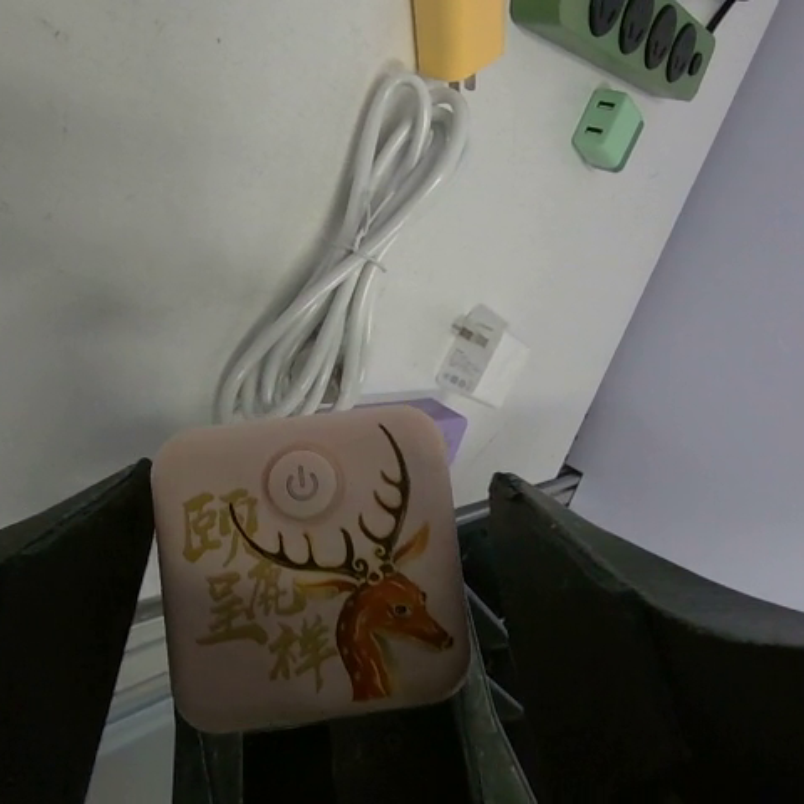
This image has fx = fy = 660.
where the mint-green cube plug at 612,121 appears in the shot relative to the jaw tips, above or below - above
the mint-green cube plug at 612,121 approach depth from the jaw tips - 35 cm
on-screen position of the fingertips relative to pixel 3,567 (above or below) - above
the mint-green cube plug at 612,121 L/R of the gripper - right
